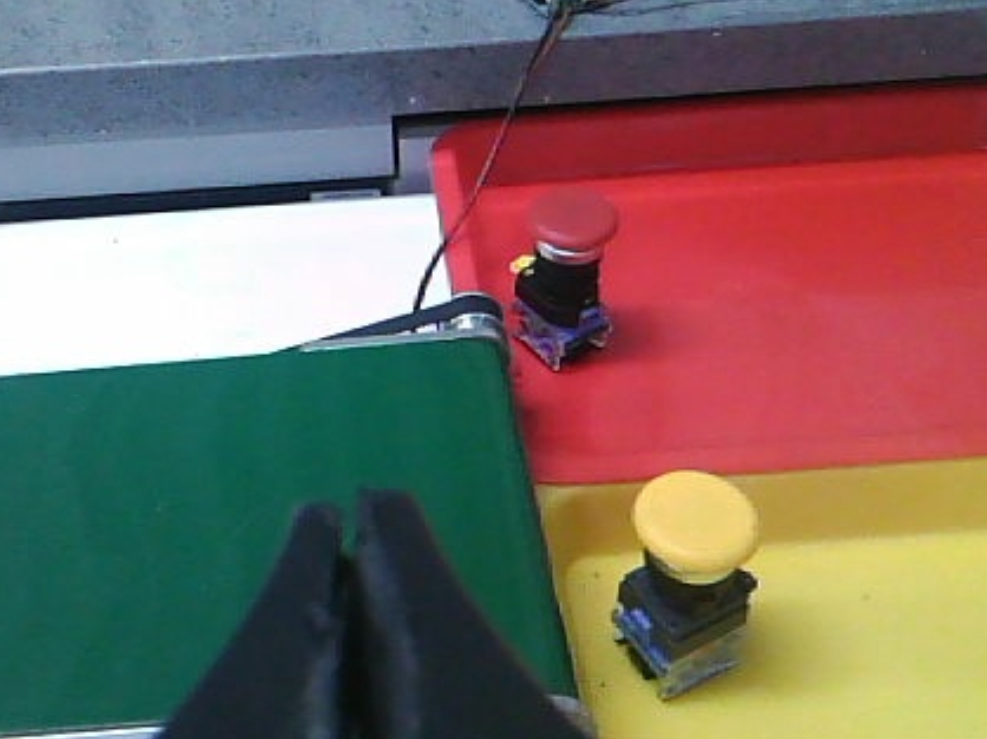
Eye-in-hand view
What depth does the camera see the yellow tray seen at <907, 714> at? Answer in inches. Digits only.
15.0

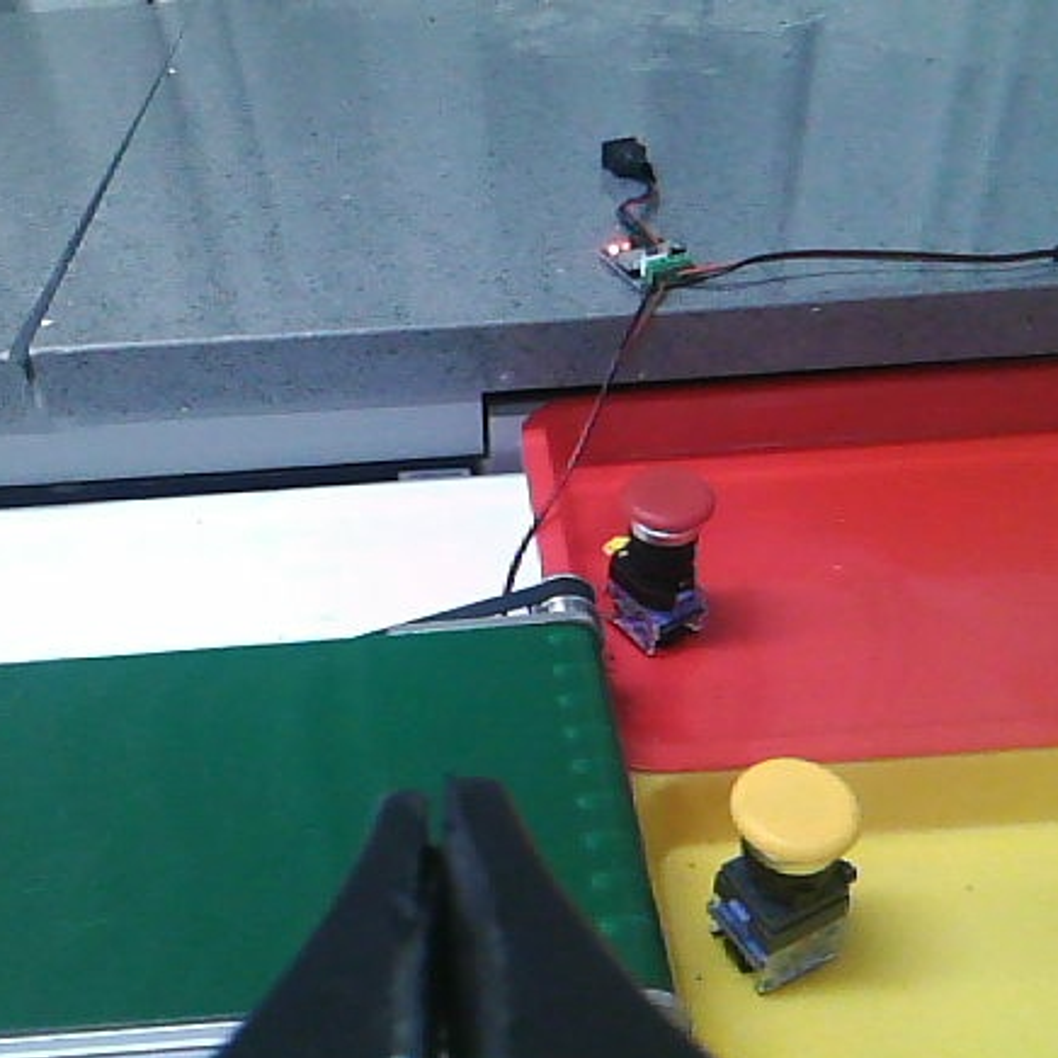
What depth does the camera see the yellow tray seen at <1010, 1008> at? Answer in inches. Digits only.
15.0

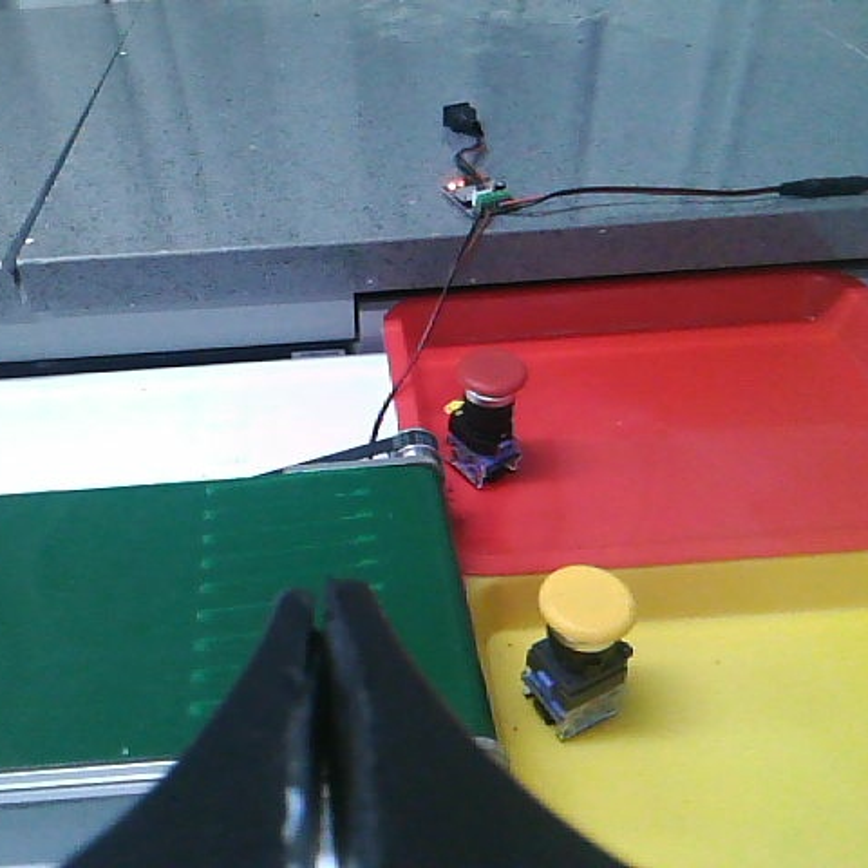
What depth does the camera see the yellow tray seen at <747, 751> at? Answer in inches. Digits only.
15.0

